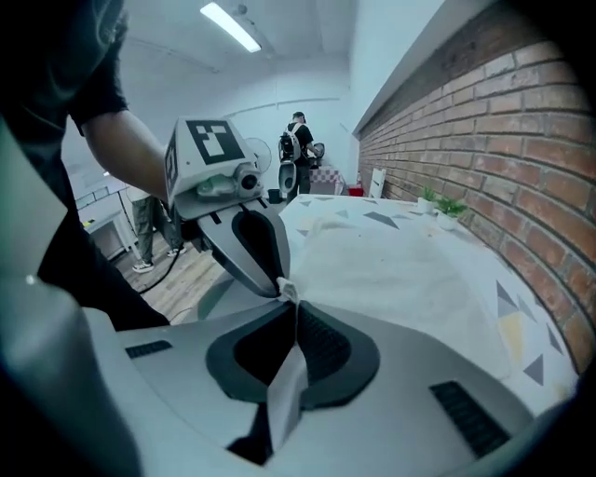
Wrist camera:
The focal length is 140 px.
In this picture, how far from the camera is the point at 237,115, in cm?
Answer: ~243.2 centimetres
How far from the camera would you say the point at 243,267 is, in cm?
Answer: ~11.4 centimetres
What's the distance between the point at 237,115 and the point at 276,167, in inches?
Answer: ~61.9 inches
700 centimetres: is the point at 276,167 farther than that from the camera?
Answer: no
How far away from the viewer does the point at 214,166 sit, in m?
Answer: ~0.107 metres
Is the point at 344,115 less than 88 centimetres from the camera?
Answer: no
